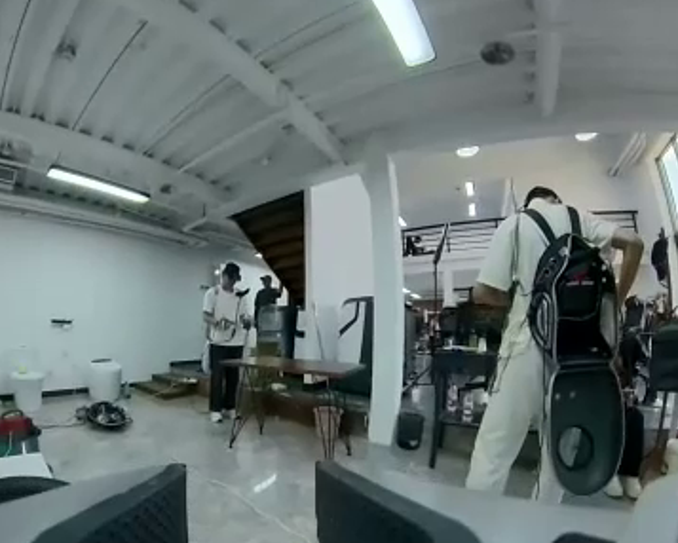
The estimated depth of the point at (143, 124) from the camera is 2.28 metres.
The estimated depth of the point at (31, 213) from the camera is 2.49 metres.
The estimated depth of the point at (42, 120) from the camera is 1.71 metres.
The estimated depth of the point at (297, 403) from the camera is 2.86 metres.
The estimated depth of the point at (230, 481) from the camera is 1.45 metres.
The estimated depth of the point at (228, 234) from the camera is 5.11 metres.
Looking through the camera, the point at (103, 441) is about 1.60 metres away.
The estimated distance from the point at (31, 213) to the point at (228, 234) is 3.29 metres.
